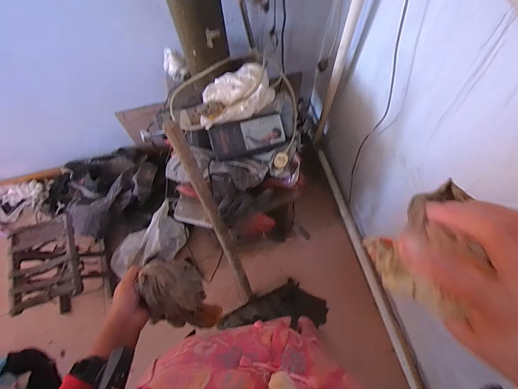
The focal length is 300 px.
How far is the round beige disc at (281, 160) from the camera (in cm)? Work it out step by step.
Edges: (280, 151), (280, 168)
Real size ≈ 5.0 cm
Size in pixels = 168 - 151 = 17 px
Depth = focal length × real size / size in pixels = 300 × 5.0 / 17 = 88.2 cm
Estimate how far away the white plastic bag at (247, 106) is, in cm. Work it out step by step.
Edges: (200, 123), (274, 88)
Real size ≈ 24.5 cm
Size in pixels = √((274 - 200)² + (123 - 88)²) = 82 px
Depth = focal length × real size / size in pixels = 300 × 24.5 / 82 = 89.6 cm
